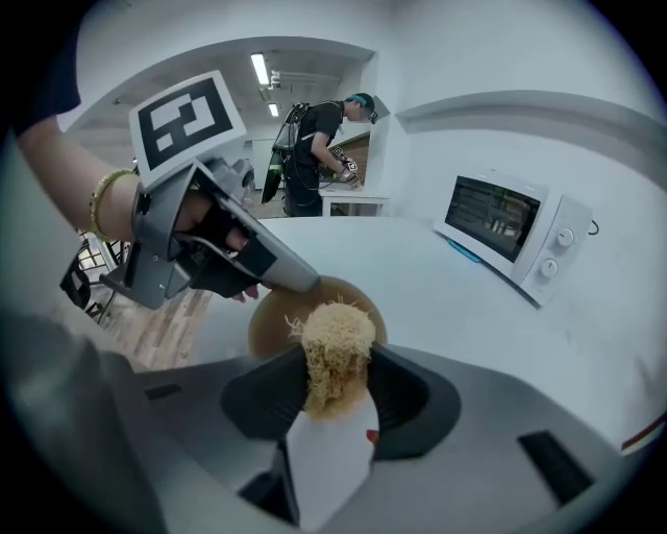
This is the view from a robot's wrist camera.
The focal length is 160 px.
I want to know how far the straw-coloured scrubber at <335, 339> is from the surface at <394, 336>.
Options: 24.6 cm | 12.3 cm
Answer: 12.3 cm
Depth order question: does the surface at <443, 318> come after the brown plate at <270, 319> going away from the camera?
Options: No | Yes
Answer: Yes
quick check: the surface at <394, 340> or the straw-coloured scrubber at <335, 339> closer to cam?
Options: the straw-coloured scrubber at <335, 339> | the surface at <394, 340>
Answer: the straw-coloured scrubber at <335, 339>
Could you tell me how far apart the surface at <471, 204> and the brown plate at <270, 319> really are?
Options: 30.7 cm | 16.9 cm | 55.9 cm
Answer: 55.9 cm
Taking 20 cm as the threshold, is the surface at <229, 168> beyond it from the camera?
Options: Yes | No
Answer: No
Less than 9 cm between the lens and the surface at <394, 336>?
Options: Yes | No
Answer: No
